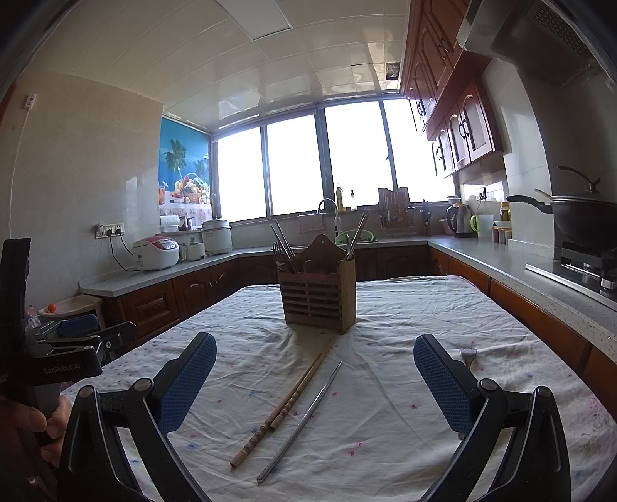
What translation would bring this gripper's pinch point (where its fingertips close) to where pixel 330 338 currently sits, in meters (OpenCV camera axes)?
(0.030, 0.098, 0.294)

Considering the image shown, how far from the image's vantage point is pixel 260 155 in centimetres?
244.0

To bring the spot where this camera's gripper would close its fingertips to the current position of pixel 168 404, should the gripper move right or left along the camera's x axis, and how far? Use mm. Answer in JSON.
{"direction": "left", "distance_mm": 50}

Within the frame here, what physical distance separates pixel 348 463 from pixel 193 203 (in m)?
2.60

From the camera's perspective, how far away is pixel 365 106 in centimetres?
206.7

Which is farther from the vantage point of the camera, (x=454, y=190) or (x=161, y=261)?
(x=454, y=190)

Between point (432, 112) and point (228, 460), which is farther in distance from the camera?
point (432, 112)

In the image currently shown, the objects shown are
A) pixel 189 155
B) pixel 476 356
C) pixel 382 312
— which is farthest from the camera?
pixel 189 155

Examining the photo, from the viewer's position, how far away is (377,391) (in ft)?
0.85

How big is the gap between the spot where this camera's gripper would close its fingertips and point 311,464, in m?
0.15

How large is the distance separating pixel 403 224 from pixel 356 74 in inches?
56.46

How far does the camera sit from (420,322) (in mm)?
434

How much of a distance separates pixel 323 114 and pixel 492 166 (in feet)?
5.91

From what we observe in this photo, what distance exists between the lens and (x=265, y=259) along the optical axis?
1787 millimetres

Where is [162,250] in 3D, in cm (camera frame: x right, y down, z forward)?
(-94.1, -9.0, 126.7)

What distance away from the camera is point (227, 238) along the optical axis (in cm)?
199.0

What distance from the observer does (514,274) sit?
461mm

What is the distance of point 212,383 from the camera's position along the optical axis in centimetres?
29.6

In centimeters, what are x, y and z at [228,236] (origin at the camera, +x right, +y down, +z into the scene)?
(-75.3, -25.1, 201.5)

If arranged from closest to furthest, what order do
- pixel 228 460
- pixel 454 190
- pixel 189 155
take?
1. pixel 228 460
2. pixel 454 190
3. pixel 189 155

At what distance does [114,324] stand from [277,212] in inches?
77.96

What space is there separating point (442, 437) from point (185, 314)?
4.647 feet

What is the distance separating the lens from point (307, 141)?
7.536 feet

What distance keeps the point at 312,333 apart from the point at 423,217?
168.2 cm

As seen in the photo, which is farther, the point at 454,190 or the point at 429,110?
the point at 454,190

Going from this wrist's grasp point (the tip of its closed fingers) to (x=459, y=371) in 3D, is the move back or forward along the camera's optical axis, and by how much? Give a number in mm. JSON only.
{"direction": "back", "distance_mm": 58}

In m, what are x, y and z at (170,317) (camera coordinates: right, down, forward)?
(-0.802, 0.291, 1.135)
